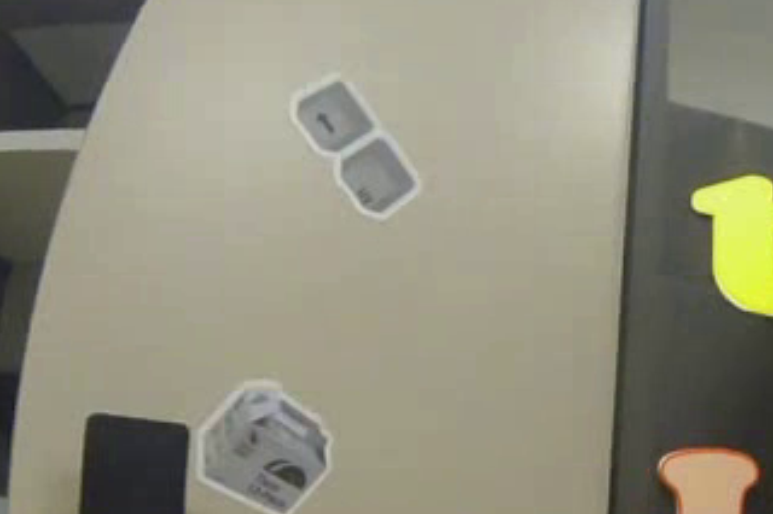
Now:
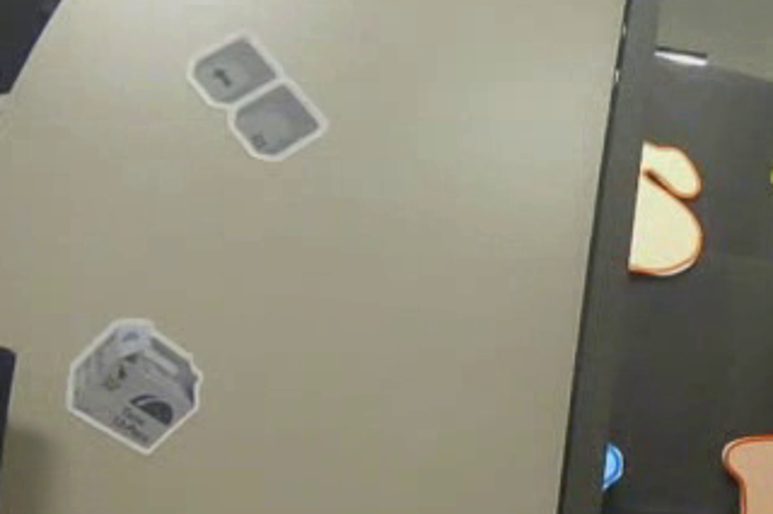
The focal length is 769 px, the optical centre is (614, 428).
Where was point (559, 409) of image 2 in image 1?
[605, 445]
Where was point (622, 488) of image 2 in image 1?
hidden
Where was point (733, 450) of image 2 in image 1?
[667, 462]
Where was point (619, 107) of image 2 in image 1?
[639, 160]
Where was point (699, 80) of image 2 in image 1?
hidden
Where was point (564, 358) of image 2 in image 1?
[609, 403]
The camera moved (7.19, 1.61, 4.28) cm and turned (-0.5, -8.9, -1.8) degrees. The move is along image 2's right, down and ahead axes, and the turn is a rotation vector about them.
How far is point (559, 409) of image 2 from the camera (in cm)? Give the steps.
Same point in image 1: (605, 445)
Lens distortion: small
Corrected for the turn = (605, 445) rotated by (0.5, 8.9, 1.8) degrees = (725, 440)
Disparity in x = 725 - 559 = 166 px
Pixels from centre = 725 - 614 = 111 px
Depth = (focal length · move right - pixels from centre · move ahead) / disparity = (769 · 7.19 - 111 · 4.28) / 166 = (5529.11 - 475.08) / 166 = 5054.03 / 166 = 30.4 cm
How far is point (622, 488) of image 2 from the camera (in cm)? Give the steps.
Same point in image 1: hidden, so can't triangulate
Estimated depth ≈ 88.4 cm
